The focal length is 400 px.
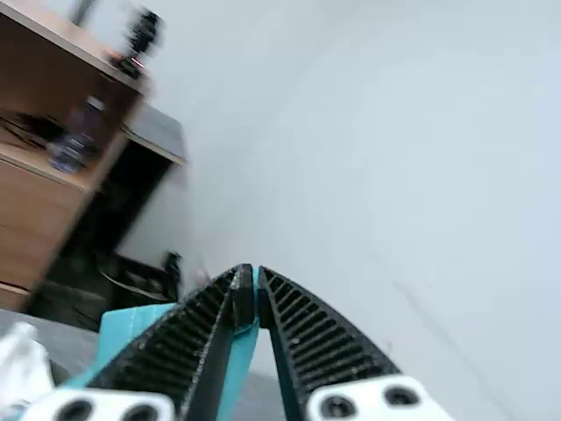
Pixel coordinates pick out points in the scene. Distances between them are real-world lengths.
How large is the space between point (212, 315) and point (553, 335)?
1.935 feet

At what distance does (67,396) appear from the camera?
7.2 centimetres

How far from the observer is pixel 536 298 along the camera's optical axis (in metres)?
0.559

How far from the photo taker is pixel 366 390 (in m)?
0.074

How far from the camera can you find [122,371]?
0.270 ft

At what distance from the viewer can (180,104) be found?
1.734 metres

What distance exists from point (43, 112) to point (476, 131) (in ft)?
4.390

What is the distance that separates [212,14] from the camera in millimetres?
1651

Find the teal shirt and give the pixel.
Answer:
[132, 331]

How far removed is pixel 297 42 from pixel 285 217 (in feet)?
2.661

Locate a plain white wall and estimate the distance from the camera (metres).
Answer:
(394, 132), 0.944 metres

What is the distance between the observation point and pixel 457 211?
28.21 inches

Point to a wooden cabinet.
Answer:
(53,184)

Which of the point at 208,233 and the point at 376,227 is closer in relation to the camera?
the point at 376,227

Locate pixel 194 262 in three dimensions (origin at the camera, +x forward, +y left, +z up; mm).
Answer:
(1578, 298, -226)

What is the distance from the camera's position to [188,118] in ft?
5.758

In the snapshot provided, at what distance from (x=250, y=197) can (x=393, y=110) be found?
60.3cm

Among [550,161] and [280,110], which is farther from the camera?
[280,110]

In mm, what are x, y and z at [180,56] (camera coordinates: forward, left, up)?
(1677, 375, 625)

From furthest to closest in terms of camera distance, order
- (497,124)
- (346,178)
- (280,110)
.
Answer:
(280,110)
(346,178)
(497,124)
